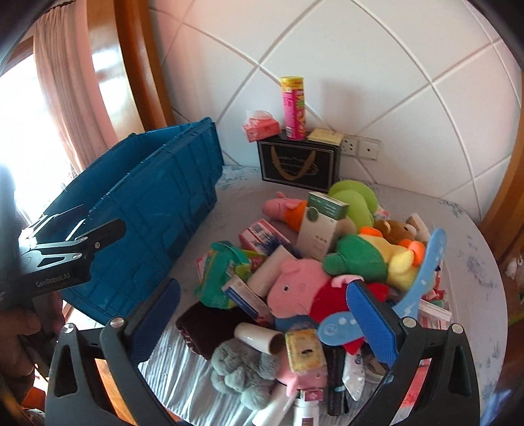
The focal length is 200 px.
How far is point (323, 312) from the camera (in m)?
0.269
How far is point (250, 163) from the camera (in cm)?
89.3
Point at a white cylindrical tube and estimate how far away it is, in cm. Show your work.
Location: (262, 280)
Edges: (253, 291), (289, 252)
Apparent size = √((289 - 253)² + (291 - 252)²) = 53 px
Physical size ≈ 10.0 cm
Distance from the camera = focal length · physical size / apparent size = 200 · 10.0 / 53 = 37.7 cm
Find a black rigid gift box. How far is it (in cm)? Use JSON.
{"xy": [308, 164], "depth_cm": 61.8}
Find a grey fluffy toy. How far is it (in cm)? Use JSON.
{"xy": [246, 372], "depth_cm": 27.9}
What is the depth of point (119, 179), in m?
0.617
